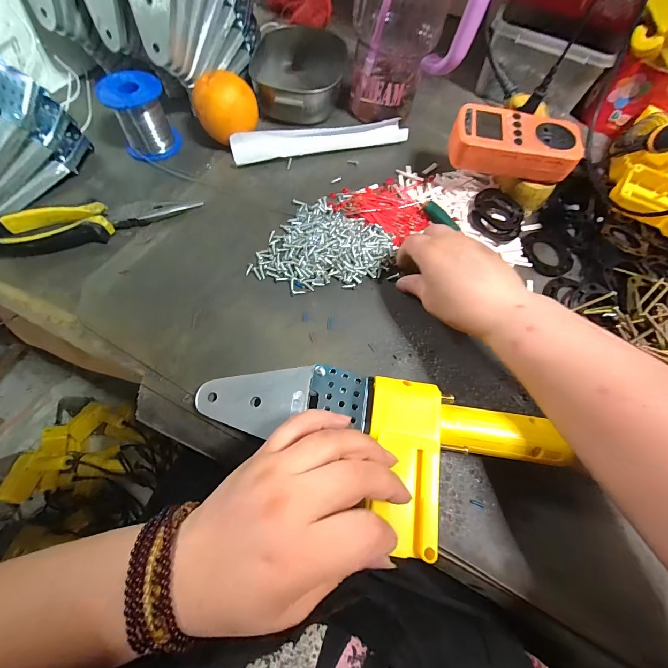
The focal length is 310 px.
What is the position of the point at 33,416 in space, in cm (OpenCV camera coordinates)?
(-90.4, 24.7, 94.5)

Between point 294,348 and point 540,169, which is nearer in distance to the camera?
point 294,348

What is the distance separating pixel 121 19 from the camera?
0.347m

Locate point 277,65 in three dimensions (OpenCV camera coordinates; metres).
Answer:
(-0.085, -0.403, 0.470)

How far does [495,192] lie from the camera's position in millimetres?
366

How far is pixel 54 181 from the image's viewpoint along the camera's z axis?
1.133 ft

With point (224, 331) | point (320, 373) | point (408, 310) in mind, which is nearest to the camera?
point (320, 373)

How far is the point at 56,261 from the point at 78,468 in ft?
2.517

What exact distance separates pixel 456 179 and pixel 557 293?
7.12 inches

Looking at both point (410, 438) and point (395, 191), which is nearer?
point (410, 438)

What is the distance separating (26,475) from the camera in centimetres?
74.5

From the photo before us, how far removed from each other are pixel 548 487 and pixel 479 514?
0.074m

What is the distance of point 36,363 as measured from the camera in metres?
1.008

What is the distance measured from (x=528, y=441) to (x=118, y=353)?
0.344 m

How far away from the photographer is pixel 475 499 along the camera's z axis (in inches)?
9.86

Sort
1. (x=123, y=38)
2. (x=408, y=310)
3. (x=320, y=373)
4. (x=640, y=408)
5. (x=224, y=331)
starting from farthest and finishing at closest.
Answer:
(x=123, y=38), (x=408, y=310), (x=224, y=331), (x=320, y=373), (x=640, y=408)

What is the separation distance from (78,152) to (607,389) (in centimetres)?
54.1

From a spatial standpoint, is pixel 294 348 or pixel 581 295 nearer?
pixel 294 348

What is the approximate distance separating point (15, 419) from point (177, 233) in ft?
3.415

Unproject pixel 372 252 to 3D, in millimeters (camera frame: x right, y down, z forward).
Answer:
(41, -86, 332)

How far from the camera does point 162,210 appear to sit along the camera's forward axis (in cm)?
34.3

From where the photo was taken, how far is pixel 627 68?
406 mm

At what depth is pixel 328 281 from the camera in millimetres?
322
